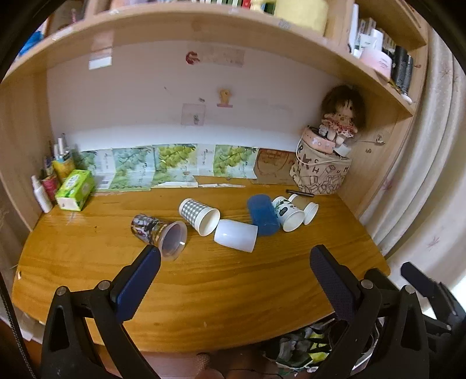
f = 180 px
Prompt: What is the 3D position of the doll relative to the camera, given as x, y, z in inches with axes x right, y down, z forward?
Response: (14.5, -10.1, 19.5)

